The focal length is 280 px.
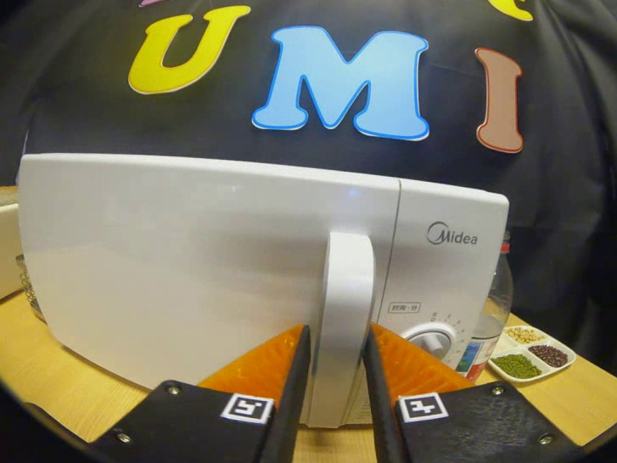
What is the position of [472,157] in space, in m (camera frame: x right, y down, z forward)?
(0.328, -0.170, 0.473)

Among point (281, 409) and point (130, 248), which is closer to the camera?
point (281, 409)

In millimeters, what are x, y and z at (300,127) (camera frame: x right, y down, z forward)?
(-19, -216, 476)

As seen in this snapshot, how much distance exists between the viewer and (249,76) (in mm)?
467

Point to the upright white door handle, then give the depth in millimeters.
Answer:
(349, 273), 114 millimeters

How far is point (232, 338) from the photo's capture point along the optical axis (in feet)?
0.486

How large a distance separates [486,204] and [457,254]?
0.117 ft

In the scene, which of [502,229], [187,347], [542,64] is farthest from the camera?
[542,64]

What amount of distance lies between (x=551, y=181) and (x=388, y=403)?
0.699 m

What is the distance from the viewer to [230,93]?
1.561 ft

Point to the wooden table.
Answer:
[45,381]

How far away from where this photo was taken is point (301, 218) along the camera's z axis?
132 millimetres

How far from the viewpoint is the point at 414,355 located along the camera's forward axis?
0.101 metres

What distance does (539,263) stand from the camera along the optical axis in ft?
1.629

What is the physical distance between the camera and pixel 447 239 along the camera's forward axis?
13.2 centimetres

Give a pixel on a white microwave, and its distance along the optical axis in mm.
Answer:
(197,266), 140 mm

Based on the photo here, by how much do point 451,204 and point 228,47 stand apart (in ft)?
1.991

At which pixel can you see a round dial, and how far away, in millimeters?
(431, 341), 136 millimeters

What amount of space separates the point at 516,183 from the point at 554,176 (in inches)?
5.17

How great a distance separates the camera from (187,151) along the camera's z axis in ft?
1.649

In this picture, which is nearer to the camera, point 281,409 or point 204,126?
point 281,409

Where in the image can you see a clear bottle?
[493, 309]
